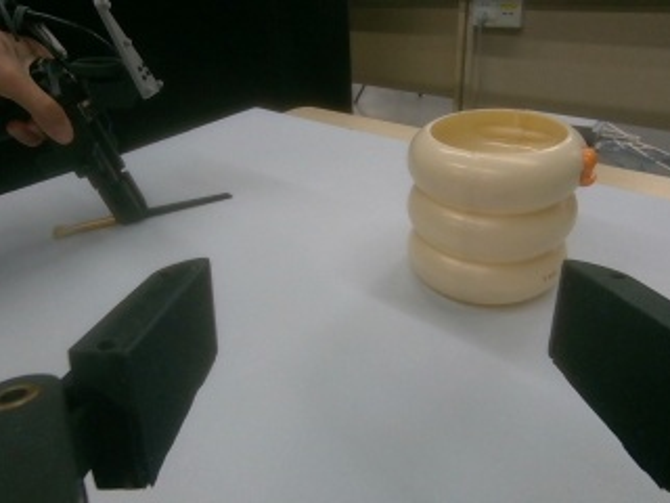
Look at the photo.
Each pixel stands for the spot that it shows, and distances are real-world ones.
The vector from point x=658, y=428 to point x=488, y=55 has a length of 154.0 centimeters.
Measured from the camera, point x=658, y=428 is 7.2 centimeters away.
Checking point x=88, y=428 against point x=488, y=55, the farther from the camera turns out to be point x=488, y=55.
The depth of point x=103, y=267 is 36.0 centimeters.
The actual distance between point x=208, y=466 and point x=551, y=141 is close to 26.2 centimeters.
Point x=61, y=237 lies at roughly 40.6 centimeters from the camera.
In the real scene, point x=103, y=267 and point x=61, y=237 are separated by 8.0 centimeters, point to point.
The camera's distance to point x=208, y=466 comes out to 21.2 centimeters.
